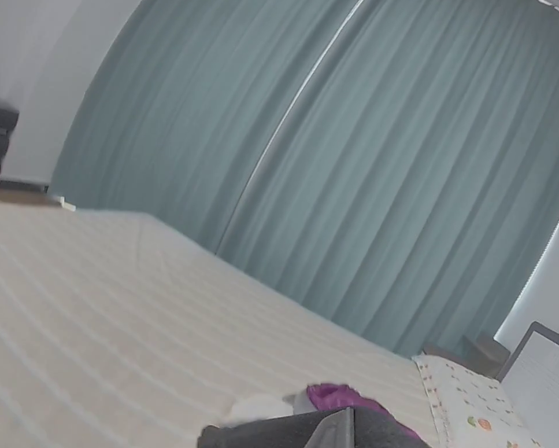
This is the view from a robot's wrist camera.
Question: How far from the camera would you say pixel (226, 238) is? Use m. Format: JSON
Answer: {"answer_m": 1.78}

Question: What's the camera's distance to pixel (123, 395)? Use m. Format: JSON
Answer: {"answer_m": 0.44}

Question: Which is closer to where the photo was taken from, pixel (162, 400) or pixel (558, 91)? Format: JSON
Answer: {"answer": "pixel (162, 400)"}

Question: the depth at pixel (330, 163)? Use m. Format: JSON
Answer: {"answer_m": 1.63}

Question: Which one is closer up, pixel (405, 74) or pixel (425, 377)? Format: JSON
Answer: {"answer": "pixel (425, 377)"}

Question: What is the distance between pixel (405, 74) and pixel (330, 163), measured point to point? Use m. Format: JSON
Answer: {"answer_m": 0.68}

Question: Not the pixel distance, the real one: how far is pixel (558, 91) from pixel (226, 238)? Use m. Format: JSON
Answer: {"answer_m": 2.22}

